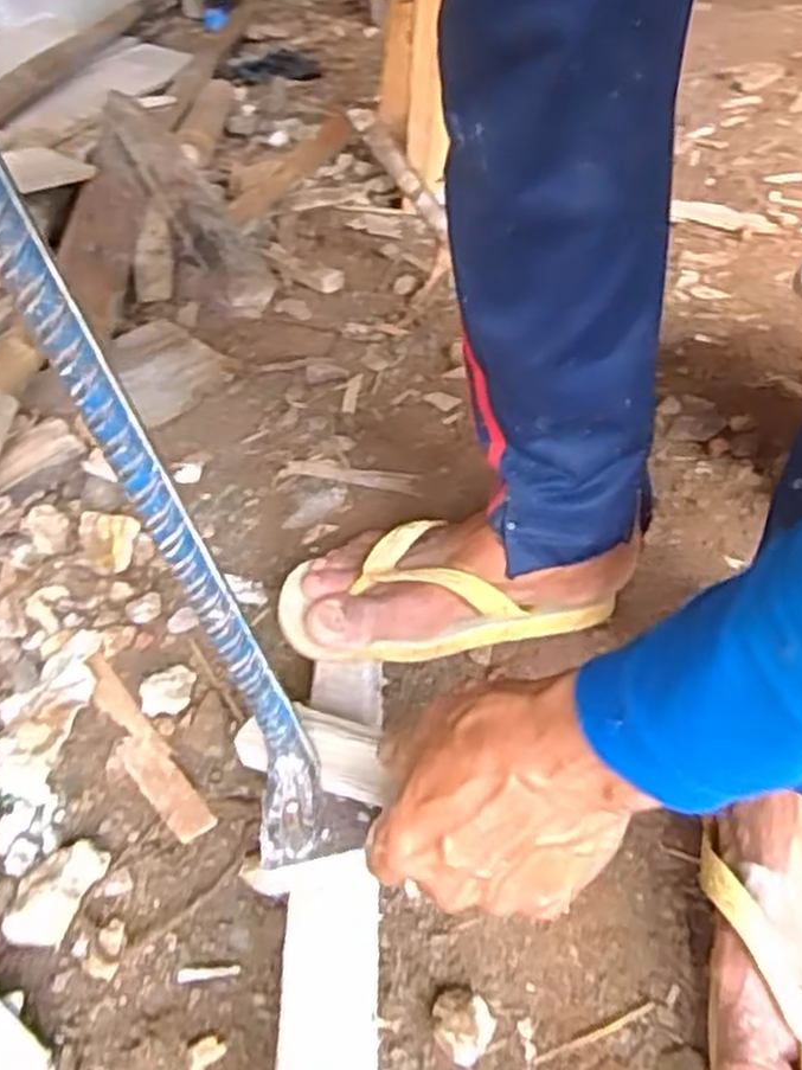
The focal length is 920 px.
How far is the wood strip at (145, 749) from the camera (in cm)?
58.5
